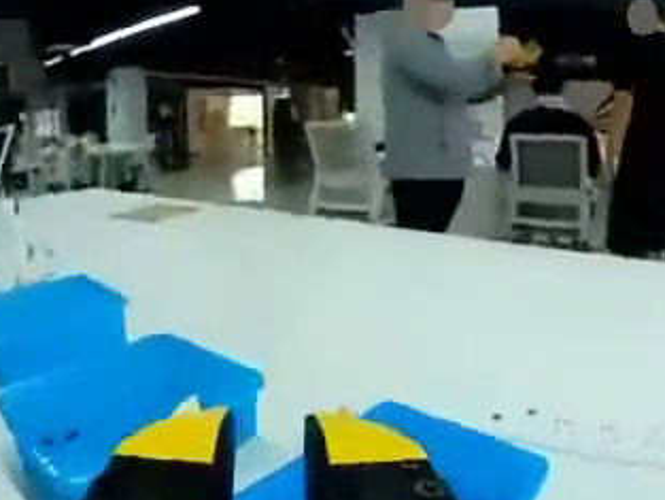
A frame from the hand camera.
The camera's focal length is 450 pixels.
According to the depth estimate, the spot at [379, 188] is 96.8 inches from the camera.
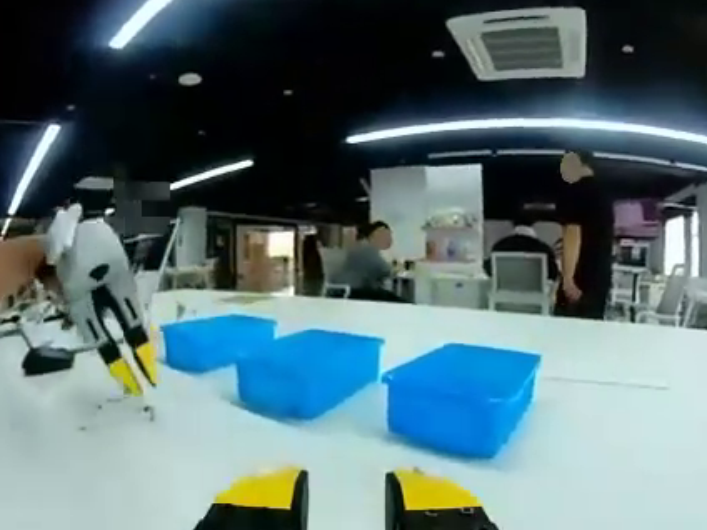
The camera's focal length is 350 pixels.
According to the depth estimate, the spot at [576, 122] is 117.8 inches from the camera.
